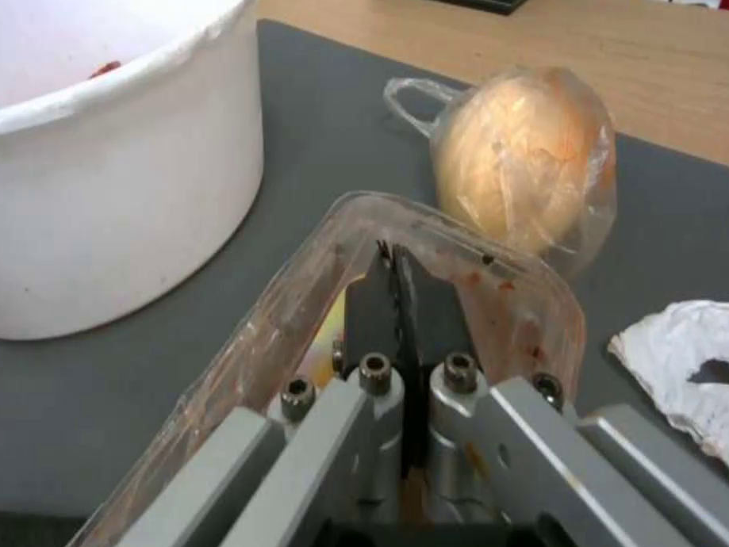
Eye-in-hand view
distance camera to the ball located at 526,158: 6.9 inches.
distance camera to pixel 646,334: 6.6 inches.
distance camera to pixel 667,370: 6.2 inches.
distance camera to pixel 543,133: 6.9 inches.
distance camera to pixel 124,181: 6.1 inches.
